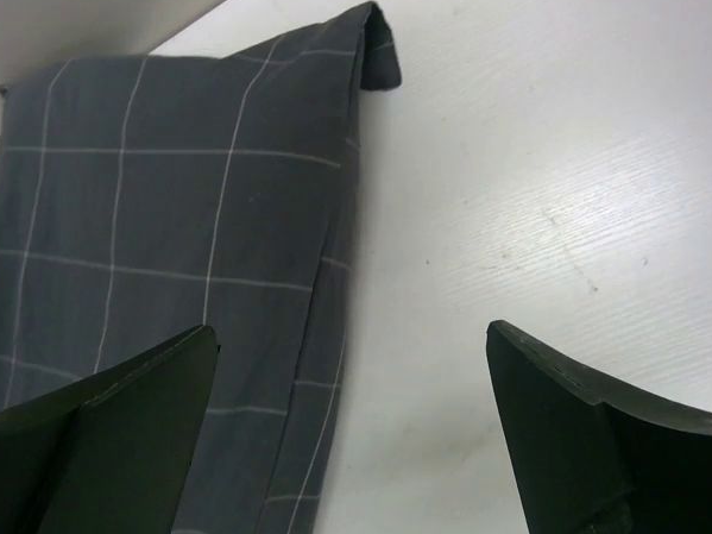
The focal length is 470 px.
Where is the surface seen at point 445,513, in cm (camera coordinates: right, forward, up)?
(6.8, 35.1, -18.7)

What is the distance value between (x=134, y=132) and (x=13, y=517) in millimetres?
357

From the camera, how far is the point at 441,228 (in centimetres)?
37.2

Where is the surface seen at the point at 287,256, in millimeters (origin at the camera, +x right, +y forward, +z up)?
(-47, 325, 7)

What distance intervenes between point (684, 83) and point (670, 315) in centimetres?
16.2

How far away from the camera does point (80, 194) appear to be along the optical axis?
1.268 feet

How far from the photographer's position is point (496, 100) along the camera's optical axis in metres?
0.37

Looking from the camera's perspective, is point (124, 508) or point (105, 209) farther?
point (105, 209)

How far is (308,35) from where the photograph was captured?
369 millimetres

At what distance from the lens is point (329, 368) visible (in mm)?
342

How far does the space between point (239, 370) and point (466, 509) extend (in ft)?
0.65

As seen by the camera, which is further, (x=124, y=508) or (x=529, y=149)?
(x=529, y=149)

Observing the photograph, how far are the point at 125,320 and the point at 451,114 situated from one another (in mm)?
303

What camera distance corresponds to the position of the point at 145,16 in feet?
1.52

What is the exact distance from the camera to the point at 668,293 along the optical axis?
1.024ft

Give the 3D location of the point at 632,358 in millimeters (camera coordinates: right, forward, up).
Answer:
(191, 316, -63)

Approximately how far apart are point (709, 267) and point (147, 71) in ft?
1.43

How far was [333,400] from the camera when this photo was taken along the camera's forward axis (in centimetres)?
35.8

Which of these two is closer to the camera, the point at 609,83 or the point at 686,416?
the point at 686,416

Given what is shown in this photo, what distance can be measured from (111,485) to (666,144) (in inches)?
14.73

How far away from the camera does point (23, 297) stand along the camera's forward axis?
41.2 cm
